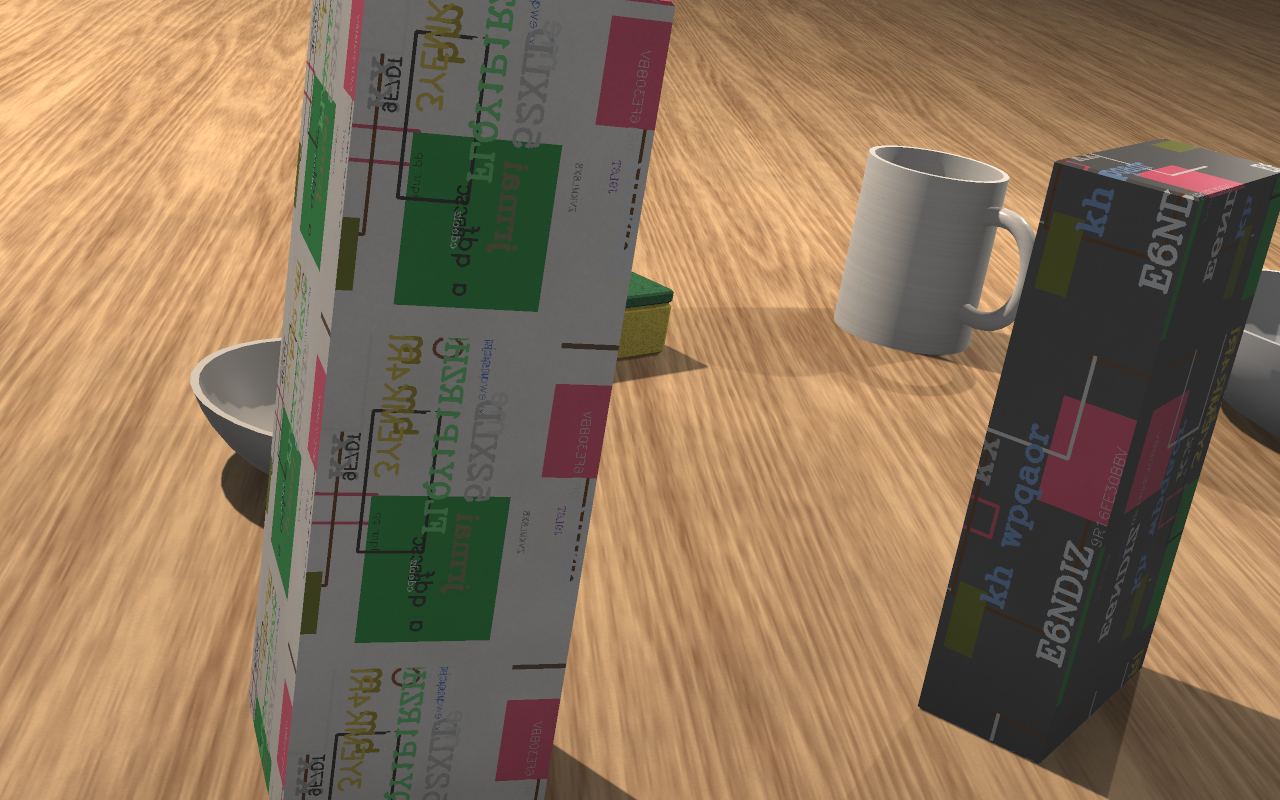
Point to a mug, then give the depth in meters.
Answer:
(926, 251), 0.854 meters

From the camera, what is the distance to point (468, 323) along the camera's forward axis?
1.204 feet

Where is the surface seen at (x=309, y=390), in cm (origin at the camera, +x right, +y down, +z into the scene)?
(-7.6, -0.2, 38.1)

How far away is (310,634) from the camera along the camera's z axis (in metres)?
0.38

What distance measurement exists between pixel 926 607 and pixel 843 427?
0.17m

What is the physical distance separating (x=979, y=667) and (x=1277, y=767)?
0.342 ft

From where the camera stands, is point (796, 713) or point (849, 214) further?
point (849, 214)

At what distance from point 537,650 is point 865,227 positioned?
511mm

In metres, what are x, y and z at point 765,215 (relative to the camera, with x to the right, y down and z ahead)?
(0.084, -0.124, 1.113)

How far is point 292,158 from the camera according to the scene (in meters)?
1.05

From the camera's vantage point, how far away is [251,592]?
519mm

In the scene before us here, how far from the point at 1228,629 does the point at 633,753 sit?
262 millimetres

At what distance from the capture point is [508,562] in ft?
1.29

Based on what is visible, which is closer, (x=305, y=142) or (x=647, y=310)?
(x=305, y=142)

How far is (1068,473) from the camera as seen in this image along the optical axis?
0.47 m

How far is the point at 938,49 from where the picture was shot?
2144 millimetres

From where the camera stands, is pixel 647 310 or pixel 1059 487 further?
pixel 647 310

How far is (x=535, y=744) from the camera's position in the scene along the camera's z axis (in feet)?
1.36
